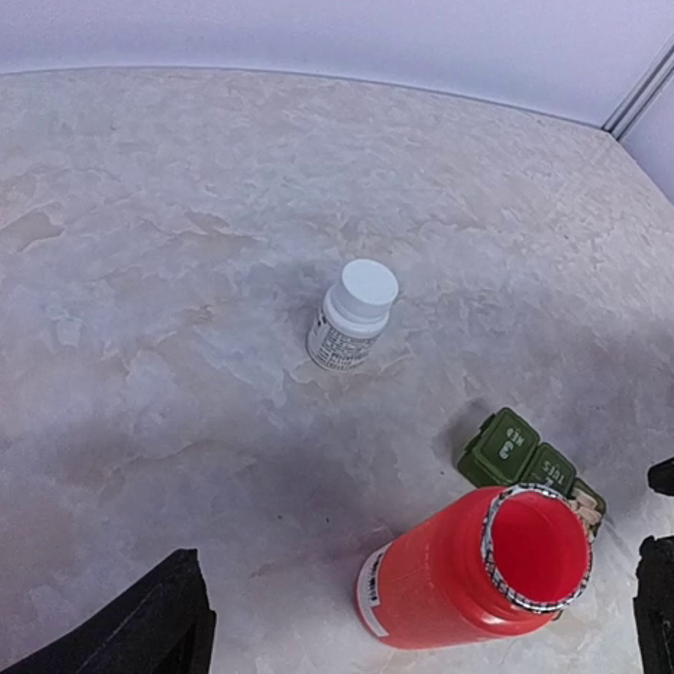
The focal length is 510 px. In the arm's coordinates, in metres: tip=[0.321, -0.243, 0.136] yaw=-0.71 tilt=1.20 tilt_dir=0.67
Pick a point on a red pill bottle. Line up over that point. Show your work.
Red pill bottle: at (486, 572)
Going straight down, the gripper lands at: (291, 631)
Gap right in the picture ≈ 0.033 m
Gap up in the picture ≈ 0.010 m
Picture right, in the arm's axes = (cos(yaw), sin(yaw)) = (cos(-0.71), sin(-0.71)) = (0.758, -0.652)
Picture up, in the arm's axes = (-sin(yaw), cos(yaw)) = (0.652, 0.758)
Move = gap right × picture right + gap up × picture up = 0.033 × (0.758, -0.652) + 0.010 × (0.652, 0.758) = (0.032, -0.014) m
Goal = tip + move = (0.321, -0.243) + (0.032, -0.014) = (0.353, -0.257) m
Length of the move = √(0.032² + (-0.014)²) = 0.035 m
Lined up before moving (within 0.02 m)? 0.035 ≥ 0.02, so no
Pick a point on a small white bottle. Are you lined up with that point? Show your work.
Small white bottle: at (353, 313)
Going straight down, the gripper lands at: (291, 631)
Gap right in the picture ≈ 0.005 m
Gap up in the picture ≈ 0.137 m
Picture right, in the arm's axes = (cos(yaw), sin(yaw)) = (cos(-0.71), sin(-0.71)) = (0.758, -0.652)
Picture up, in the arm's axes = (-sin(yaw), cos(yaw)) = (0.652, 0.758)
Move = gap right × picture right + gap up × picture up = 0.005 × (0.758, -0.652) + 0.137 × (0.652, 0.758) = (0.093, 0.101) m
Goal = tip + move = (0.321, -0.243) + (0.093, 0.101) = (0.414, -0.142) m
Length of the move = √(0.093² + 0.101²) = 0.137 m
Lined up (within 0.02 m)? 0.137 ≥ 0.02, so no
